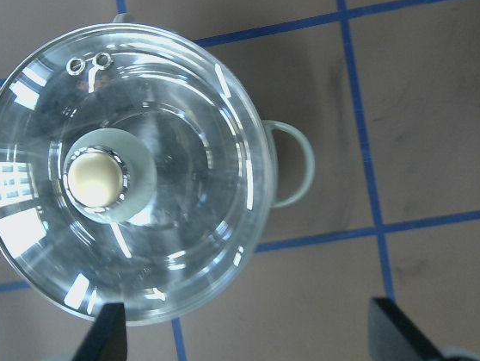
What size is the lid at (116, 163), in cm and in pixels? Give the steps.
Real size ~ 24.4 cm
Edges: (19, 66), (231, 279)
Apparent size = sqrt((231 - 19)**2 + (279 - 66)**2) = 301 px
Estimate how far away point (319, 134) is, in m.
0.442
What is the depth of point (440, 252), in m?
0.436
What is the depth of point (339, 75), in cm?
43.7
